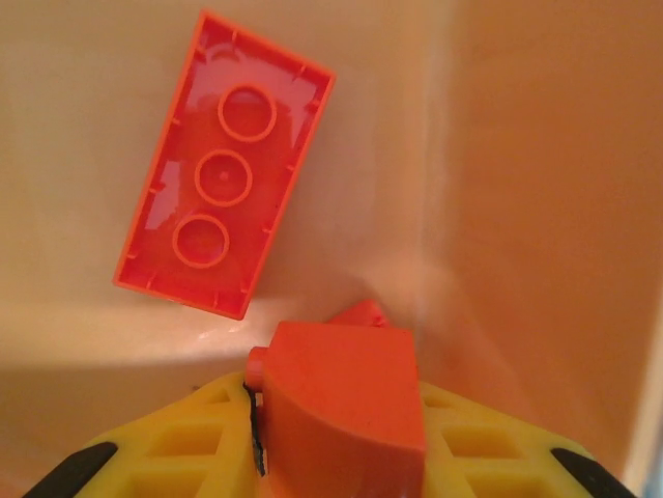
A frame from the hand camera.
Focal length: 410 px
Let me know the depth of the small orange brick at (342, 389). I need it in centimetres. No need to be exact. 7 centimetres or so.
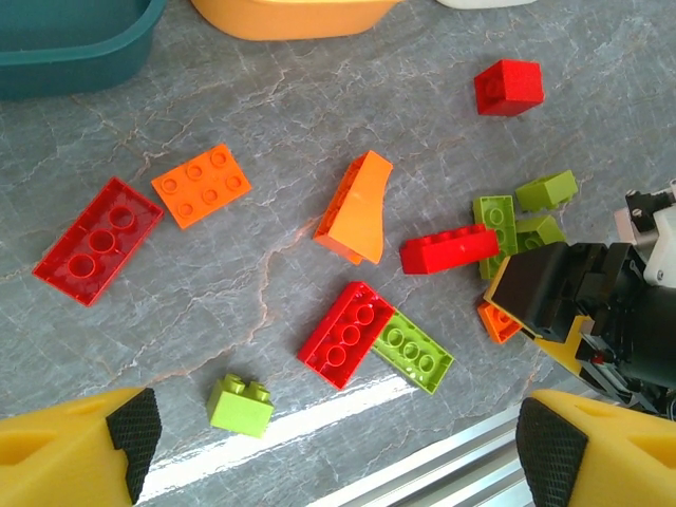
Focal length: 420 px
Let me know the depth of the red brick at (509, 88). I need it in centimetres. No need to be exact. 31 centimetres or so.
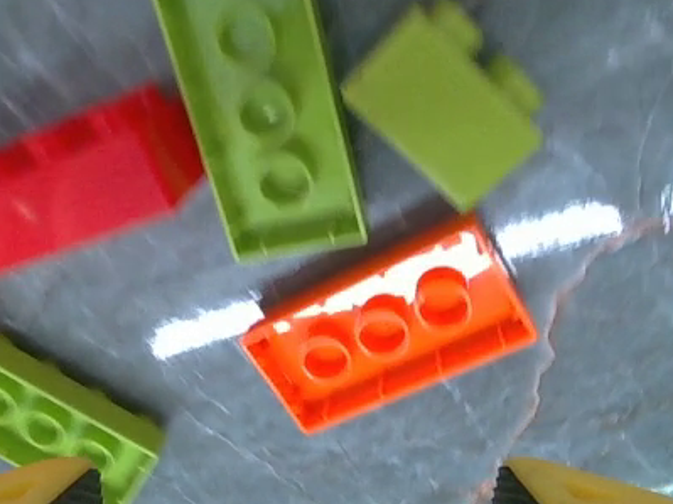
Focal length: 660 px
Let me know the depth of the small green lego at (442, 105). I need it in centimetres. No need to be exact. 12 centimetres or so.
